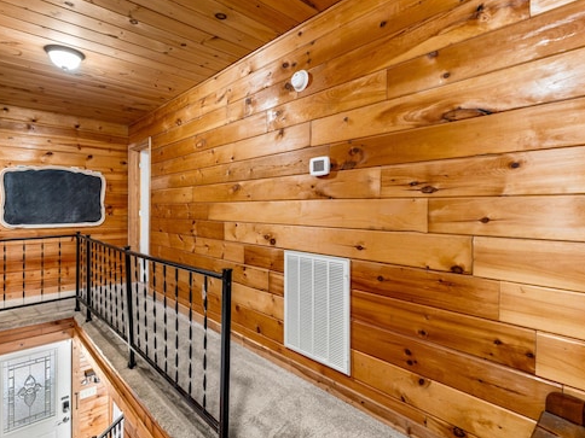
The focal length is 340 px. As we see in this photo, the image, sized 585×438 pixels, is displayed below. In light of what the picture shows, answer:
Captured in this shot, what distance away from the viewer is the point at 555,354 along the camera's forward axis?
1341 millimetres

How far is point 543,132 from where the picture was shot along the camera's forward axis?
53.6 inches

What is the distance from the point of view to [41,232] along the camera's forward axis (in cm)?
400

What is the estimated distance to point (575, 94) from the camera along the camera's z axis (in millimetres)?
1300

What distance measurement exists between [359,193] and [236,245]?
4.04 ft

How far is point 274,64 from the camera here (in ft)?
8.09

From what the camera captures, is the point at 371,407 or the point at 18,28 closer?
the point at 371,407

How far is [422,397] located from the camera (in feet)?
5.49

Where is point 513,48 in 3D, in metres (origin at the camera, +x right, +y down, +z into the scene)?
(0.89, -0.69, 1.44)

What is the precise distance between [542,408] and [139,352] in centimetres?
211

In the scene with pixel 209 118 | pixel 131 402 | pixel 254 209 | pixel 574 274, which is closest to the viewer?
pixel 574 274

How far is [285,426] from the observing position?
1.73 meters

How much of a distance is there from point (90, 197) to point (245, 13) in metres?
3.37

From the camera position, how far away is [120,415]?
497 centimetres

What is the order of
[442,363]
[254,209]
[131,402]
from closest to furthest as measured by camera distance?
[442,363]
[131,402]
[254,209]

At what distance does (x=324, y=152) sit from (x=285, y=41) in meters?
0.91

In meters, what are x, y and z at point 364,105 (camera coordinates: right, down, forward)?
(0.39, -0.63, 1.93)

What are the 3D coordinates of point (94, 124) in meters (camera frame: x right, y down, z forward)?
(-2.64, -1.25, 4.38)

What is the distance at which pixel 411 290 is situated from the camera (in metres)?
1.72

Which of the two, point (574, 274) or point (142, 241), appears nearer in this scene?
point (574, 274)

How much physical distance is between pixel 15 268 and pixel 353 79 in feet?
14.3

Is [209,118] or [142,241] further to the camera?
[142,241]

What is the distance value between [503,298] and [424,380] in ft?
1.81
